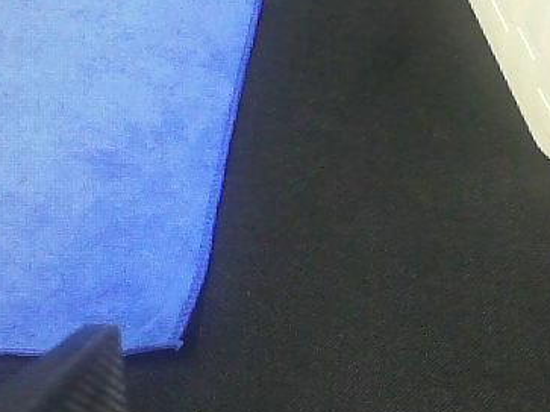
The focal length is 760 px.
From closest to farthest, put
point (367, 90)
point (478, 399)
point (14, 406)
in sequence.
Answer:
point (14, 406), point (478, 399), point (367, 90)

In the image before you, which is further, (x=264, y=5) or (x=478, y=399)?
(x=264, y=5)

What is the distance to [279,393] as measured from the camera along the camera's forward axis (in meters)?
0.357

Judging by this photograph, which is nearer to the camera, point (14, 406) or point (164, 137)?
point (14, 406)

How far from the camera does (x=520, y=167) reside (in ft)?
1.394

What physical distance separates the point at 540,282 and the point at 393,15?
21.7cm

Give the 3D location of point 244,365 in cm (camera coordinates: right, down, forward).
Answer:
(-1.4, 7.6, 36.6)

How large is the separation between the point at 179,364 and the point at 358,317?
8.8 centimetres

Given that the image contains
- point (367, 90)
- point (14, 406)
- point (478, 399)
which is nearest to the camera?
point (14, 406)

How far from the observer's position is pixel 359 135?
0.445 meters

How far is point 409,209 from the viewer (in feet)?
1.353

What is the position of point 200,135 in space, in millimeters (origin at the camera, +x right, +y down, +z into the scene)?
(-43, -41, 449)

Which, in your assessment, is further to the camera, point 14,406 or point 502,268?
point 502,268

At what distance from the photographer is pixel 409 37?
0.492 meters

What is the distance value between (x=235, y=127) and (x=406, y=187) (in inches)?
4.24

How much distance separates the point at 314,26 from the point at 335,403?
0.844 ft

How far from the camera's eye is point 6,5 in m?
0.517

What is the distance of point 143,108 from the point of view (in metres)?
0.463

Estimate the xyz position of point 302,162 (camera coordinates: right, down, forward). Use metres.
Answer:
(0.016, -0.025, 0.435)

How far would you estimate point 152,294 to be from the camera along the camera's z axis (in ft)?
1.282

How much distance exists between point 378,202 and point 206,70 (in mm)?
145

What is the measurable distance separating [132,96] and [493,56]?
0.228 m

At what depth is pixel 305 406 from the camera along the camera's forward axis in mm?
353
